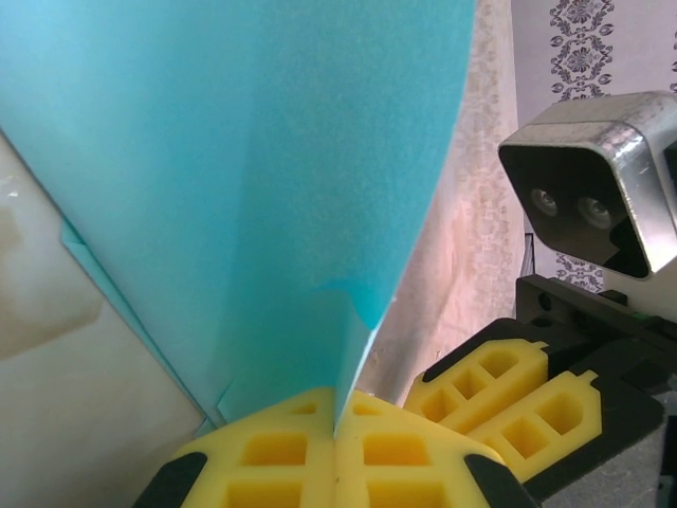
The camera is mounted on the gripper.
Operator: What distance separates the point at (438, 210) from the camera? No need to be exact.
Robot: About 9 inches.
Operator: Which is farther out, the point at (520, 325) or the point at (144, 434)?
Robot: Looks like the point at (520, 325).
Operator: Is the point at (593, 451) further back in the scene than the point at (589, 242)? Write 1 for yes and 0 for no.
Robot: 0
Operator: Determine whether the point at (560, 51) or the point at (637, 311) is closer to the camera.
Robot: That would be the point at (637, 311).
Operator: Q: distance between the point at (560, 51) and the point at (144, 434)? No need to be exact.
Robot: About 26 inches.
